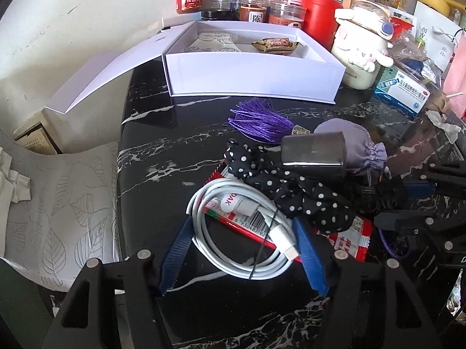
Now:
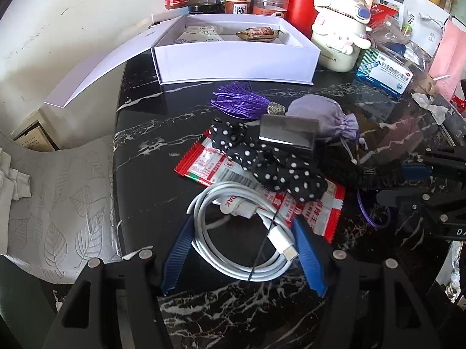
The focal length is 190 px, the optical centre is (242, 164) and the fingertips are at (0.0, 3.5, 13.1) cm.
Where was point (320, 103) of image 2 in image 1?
[349, 130]
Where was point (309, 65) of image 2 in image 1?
[332, 83]
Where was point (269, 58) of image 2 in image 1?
[290, 73]
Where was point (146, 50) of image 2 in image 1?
[156, 57]
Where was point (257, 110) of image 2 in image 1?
[280, 134]
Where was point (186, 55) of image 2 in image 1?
[200, 65]
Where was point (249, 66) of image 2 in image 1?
[268, 81]
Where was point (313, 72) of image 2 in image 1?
[336, 90]
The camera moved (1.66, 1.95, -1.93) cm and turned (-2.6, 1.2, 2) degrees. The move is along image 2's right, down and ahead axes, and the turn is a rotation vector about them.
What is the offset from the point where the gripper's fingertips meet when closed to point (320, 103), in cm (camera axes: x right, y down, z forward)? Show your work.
In image 1: (349, 130)
Lens distortion: too large to triangulate
Estimated depth ≈ 17.1 cm
Right of the camera ≈ 7.7 cm
Down from the camera ≈ -6.2 cm
Offset = (right, down, depth) - fingertips = (7.7, -6.2, 17.1) - (0.0, 3.5, 13.1) = (7.7, -9.7, 4.0) cm
Between the fingers? no
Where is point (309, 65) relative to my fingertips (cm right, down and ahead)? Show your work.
In image 1: (332, 83)
Lens distortion: too large to triangulate
Estimated depth ≈ 23.0 cm
Right of the camera ≈ 9.4 cm
Down from the camera ≈ -14.0 cm
Offset = (right, down, depth) - fingertips = (9.4, -14.0, 23.0) - (0.0, 3.5, 13.1) = (9.4, -17.5, 9.9) cm
Between the fingers? no
